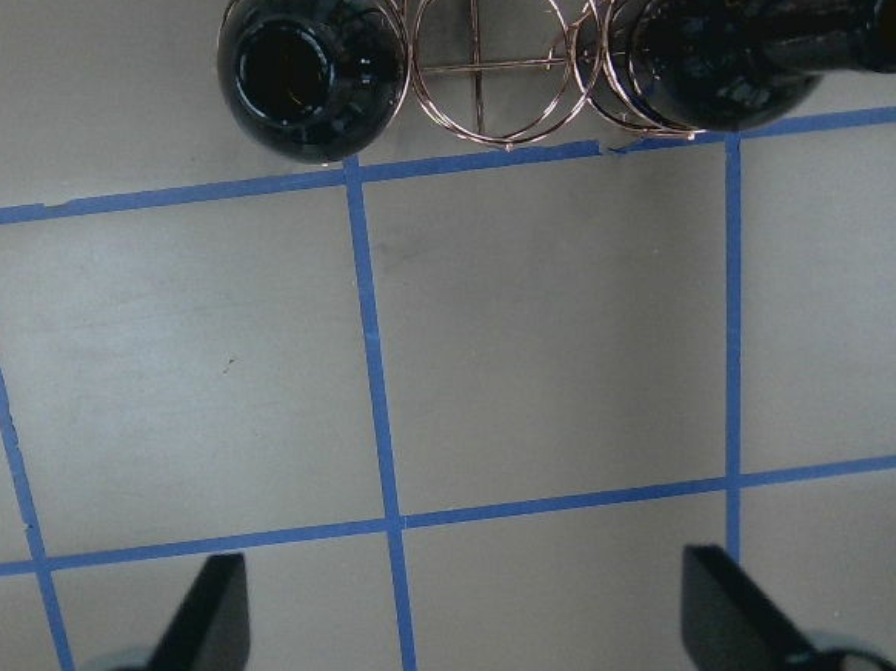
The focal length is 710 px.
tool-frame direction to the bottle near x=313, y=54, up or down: Up.
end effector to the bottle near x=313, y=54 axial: 3.1 centimetres.
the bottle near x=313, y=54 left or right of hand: Left.
